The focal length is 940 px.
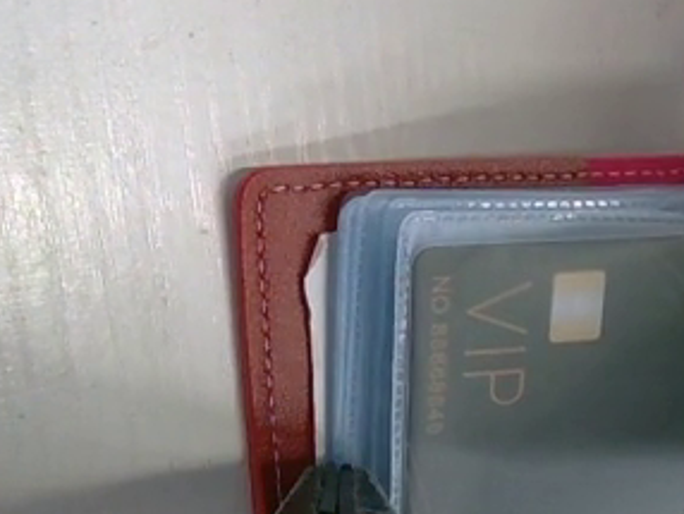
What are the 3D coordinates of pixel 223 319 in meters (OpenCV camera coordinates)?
(-0.017, 0.009, 0.137)

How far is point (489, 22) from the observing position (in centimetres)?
17.0

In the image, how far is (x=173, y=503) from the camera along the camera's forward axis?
132 millimetres

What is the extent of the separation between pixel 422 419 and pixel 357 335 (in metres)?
0.016

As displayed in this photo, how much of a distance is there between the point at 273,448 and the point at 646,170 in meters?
0.076

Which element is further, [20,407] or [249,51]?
[249,51]

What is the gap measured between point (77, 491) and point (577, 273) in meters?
0.078

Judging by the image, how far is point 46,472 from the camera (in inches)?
4.77

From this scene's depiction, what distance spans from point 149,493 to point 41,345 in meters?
0.026

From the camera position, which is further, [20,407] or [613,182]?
[613,182]

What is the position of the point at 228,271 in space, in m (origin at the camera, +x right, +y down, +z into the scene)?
(-0.017, 0.002, 0.138)

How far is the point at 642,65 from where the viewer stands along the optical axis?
0.651 feet

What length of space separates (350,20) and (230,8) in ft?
0.071

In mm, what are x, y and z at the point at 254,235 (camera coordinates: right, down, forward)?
(-13, -3, 138)

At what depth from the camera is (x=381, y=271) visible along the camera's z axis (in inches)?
5.43

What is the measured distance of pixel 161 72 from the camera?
13.1cm

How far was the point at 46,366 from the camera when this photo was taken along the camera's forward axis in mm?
121

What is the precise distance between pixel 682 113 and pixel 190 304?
0.417 feet

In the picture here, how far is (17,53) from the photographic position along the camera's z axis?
0.389 feet

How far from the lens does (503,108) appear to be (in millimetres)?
173
